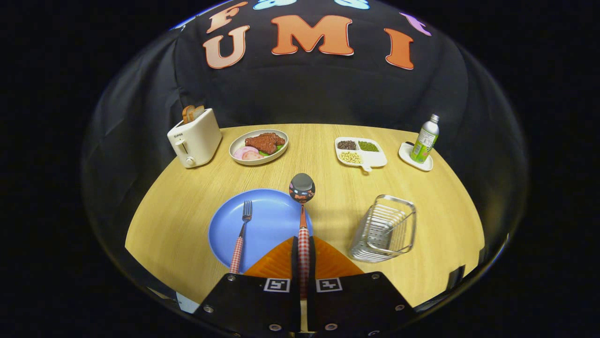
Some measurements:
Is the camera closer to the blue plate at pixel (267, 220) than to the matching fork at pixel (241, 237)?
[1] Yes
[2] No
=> [2] No
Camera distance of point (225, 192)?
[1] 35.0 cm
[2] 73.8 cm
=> [1] 35.0 cm
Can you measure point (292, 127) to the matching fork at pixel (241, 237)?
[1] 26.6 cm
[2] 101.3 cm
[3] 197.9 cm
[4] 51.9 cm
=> [4] 51.9 cm
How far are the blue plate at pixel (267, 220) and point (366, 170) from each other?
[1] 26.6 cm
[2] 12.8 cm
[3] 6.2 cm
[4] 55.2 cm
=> [1] 26.6 cm
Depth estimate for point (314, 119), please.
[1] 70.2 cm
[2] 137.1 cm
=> [1] 70.2 cm
